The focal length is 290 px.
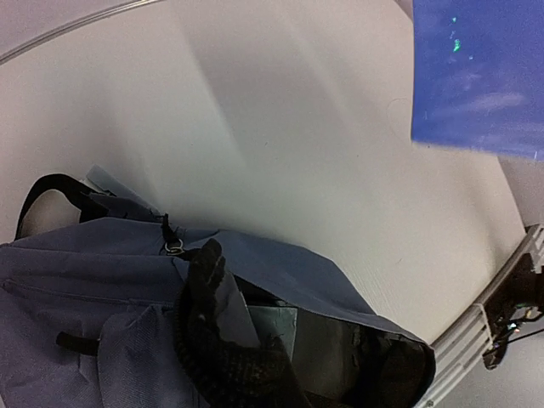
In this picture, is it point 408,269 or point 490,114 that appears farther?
point 408,269

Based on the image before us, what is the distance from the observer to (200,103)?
370 mm

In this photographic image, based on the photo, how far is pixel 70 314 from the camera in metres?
0.194

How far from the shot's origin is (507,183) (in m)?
0.476

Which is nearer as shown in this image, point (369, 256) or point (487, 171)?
point (369, 256)

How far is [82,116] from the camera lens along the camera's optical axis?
331 mm

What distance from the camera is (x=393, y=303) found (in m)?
0.358

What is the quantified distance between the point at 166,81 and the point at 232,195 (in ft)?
0.627

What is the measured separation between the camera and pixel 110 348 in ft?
0.530

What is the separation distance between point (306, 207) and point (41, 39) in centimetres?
53.8

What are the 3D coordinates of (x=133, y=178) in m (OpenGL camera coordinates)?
(-0.159, 0.024, -0.328)

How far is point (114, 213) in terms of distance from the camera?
267mm

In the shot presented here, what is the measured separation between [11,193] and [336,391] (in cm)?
48.6

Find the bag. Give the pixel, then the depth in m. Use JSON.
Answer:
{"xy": [85, 289], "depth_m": 0.207}

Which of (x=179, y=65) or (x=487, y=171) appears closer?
(x=179, y=65)

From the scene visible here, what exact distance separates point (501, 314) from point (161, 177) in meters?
0.605

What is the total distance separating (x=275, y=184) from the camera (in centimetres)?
36.3

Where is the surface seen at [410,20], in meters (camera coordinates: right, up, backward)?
(0.343, 0.420, -0.535)
